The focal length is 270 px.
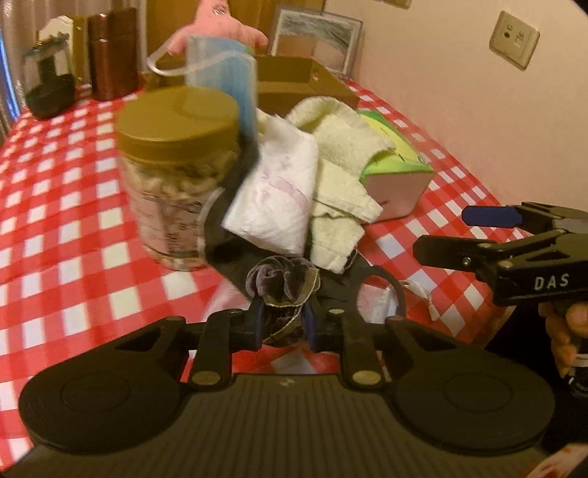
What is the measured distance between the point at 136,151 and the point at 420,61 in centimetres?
58.4

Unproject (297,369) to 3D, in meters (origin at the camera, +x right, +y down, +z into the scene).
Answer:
(0.009, 0.110, 0.199)

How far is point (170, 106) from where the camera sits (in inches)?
6.81

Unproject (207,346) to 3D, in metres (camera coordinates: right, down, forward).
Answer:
(-0.023, 0.034, 0.074)

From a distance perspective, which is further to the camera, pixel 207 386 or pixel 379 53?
pixel 379 53

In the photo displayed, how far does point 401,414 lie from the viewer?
0.148 feet

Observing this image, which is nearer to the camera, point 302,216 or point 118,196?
point 302,216

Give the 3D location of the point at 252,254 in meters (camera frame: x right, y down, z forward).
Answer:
(-0.025, 0.017, 0.203)

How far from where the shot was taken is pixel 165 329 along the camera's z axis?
0.269 ft

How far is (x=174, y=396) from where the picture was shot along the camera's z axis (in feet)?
0.165

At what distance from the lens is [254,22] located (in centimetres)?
58.3

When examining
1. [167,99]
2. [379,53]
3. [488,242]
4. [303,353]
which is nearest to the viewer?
[488,242]

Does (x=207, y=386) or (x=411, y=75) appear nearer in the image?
(x=207, y=386)

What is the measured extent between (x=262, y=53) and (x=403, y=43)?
0.344 m

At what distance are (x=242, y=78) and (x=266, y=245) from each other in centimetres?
12.1

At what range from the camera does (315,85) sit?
20.75 inches

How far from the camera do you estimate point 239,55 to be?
0.536 feet

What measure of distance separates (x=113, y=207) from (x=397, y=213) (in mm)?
334

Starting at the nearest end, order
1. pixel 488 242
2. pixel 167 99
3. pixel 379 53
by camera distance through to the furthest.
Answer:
pixel 488 242, pixel 167 99, pixel 379 53

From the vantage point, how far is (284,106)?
373 mm

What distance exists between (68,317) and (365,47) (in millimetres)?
787

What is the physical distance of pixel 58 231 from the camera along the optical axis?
0.234 m

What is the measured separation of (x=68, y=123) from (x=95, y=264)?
14.04 inches
